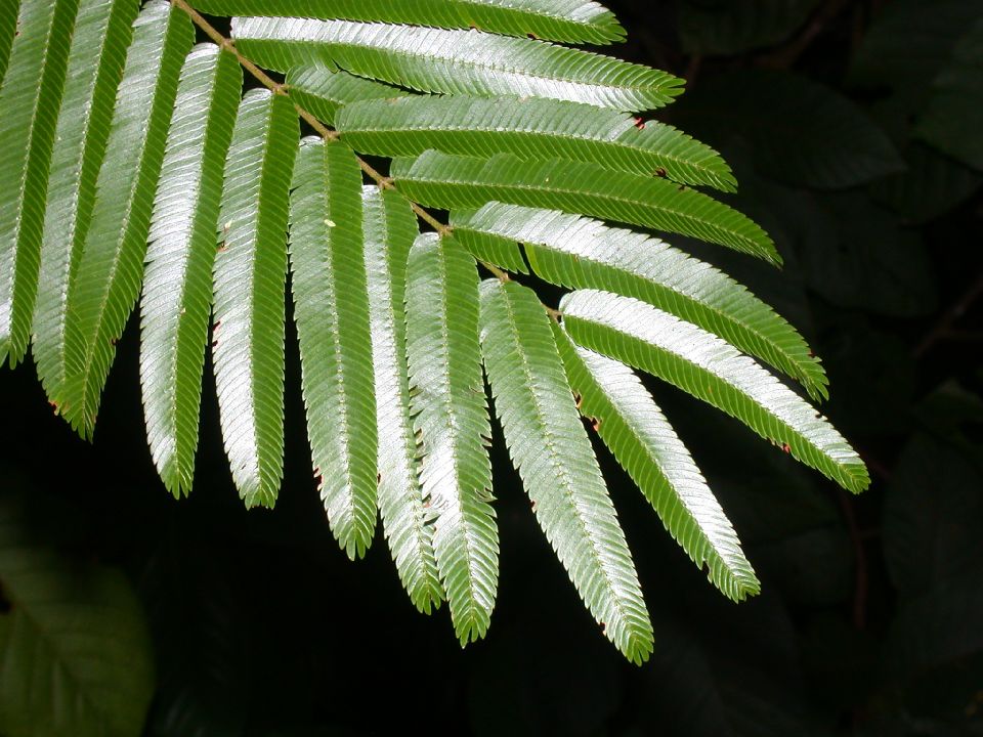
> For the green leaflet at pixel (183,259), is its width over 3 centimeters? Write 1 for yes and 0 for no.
0
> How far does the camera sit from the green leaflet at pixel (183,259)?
29.5 centimeters
